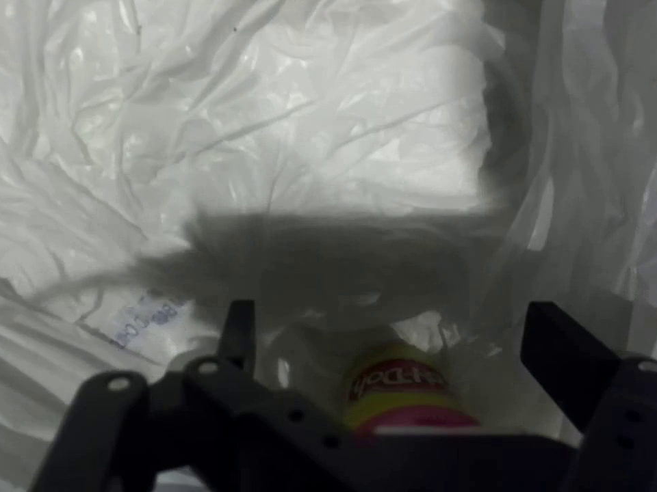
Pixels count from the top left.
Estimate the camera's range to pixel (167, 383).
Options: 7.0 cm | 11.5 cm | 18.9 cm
11.5 cm
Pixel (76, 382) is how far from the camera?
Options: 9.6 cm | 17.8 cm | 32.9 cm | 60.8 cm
17.8 cm
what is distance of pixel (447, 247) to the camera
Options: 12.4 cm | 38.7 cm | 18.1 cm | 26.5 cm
18.1 cm
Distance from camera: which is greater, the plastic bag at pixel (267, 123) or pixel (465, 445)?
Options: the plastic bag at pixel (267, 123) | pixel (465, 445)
the plastic bag at pixel (267, 123)
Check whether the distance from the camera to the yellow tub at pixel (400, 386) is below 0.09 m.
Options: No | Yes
No
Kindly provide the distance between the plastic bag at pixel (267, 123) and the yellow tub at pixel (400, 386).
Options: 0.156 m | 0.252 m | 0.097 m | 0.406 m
0.097 m
